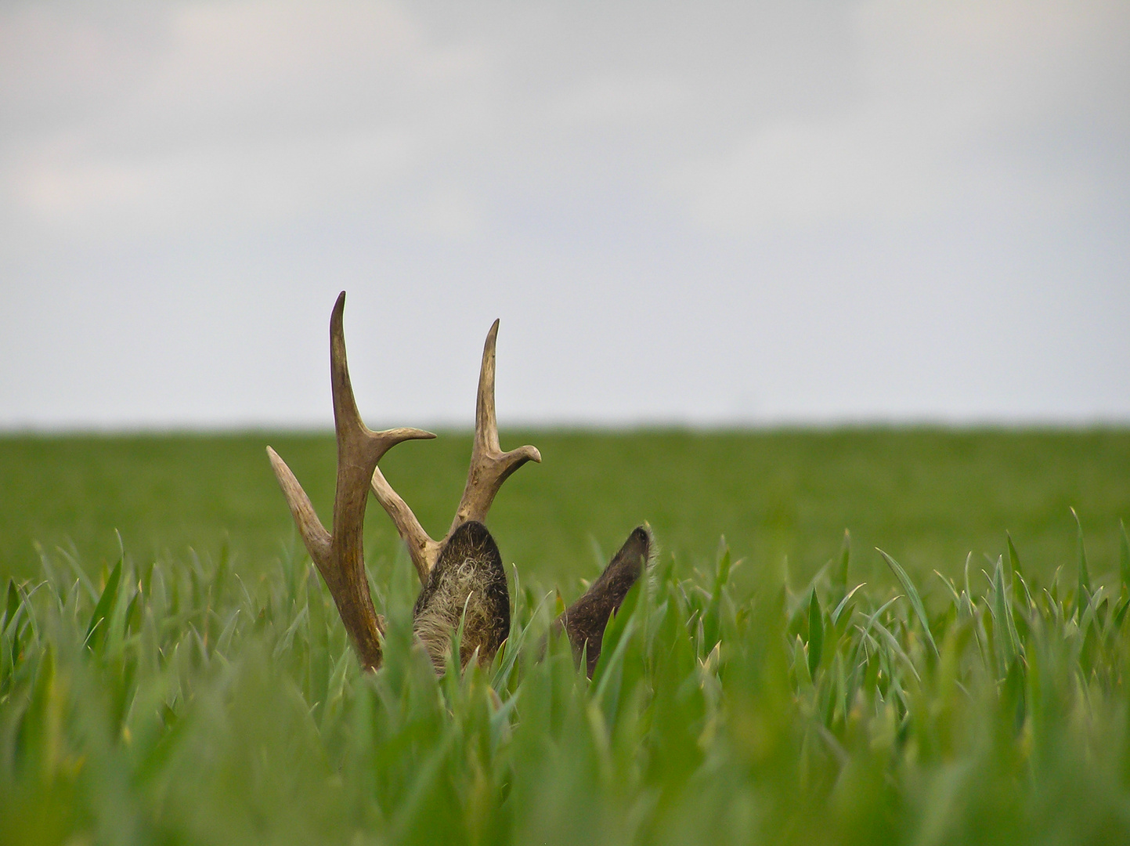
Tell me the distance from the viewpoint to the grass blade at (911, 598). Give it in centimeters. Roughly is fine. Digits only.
68
